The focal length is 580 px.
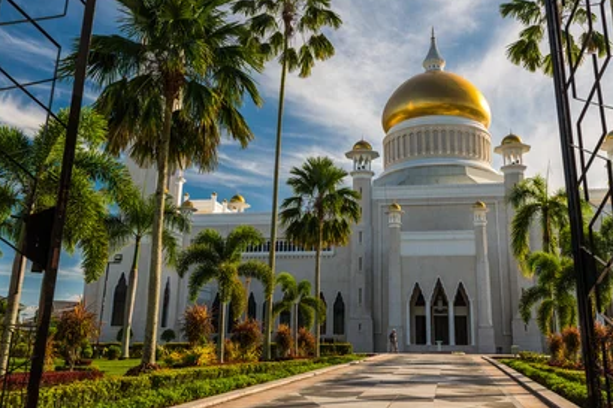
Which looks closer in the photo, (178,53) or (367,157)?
(178,53)

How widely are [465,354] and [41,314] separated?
2965cm

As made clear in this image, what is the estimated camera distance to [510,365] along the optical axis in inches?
747

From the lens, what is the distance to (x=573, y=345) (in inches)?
676

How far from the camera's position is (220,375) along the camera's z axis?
1341cm

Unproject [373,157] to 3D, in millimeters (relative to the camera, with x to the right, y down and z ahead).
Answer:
(4172, -2902, 36260)

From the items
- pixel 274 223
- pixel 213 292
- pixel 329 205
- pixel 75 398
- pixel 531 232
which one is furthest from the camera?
pixel 213 292

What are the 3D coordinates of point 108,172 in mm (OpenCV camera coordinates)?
(-4317, -700, 13084)

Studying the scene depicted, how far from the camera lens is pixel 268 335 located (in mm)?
18405

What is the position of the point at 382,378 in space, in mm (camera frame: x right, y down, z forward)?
(1849, 4239, 14404)

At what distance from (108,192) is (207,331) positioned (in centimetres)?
799

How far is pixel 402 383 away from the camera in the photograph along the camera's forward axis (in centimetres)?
1311

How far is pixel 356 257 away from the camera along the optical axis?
114ft

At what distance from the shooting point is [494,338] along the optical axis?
3111cm

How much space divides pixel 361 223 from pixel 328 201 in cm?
1310

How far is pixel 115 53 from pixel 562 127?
11234 mm

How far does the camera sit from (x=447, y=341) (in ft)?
109

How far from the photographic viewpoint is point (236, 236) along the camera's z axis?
20.9 metres

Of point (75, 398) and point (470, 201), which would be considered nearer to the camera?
point (75, 398)

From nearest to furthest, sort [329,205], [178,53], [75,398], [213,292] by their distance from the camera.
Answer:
[75,398] < [178,53] < [329,205] < [213,292]

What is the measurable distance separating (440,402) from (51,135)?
8.37 meters

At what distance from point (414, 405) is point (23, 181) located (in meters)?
8.04

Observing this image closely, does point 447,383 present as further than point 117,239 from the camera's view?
No
